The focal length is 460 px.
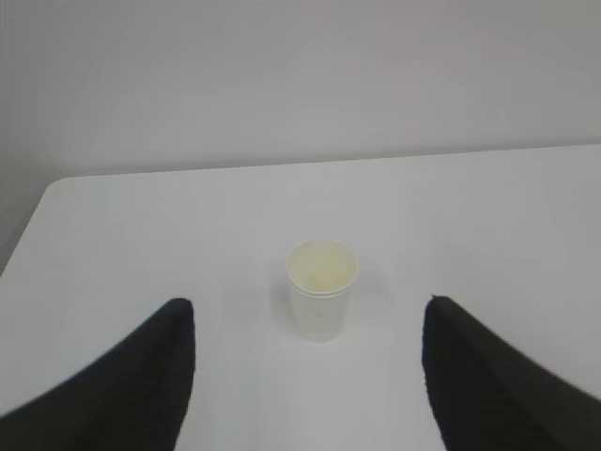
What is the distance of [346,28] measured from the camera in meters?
0.609

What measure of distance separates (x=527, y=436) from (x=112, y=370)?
6.9 centimetres

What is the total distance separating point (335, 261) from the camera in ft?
1.566

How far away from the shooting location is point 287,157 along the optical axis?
755 millimetres

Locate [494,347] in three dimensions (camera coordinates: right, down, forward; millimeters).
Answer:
(38, 27, 92)

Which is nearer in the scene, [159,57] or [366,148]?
[159,57]

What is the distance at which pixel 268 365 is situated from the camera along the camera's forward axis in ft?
1.506

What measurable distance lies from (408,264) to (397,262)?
0.045ft

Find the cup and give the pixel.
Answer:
(321, 292)

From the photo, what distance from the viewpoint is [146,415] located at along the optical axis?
8.8cm

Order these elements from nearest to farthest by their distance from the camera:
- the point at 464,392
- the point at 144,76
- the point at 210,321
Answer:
the point at 464,392 < the point at 210,321 < the point at 144,76

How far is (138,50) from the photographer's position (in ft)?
1.969

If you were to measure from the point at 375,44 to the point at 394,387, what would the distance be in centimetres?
43.6

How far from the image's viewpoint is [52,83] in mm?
620

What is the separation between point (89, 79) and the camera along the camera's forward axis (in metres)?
0.622

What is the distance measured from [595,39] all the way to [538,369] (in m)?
0.736

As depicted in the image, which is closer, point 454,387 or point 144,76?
point 454,387

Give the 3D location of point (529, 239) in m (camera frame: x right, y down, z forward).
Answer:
(0.298, 0.038, 0.607)
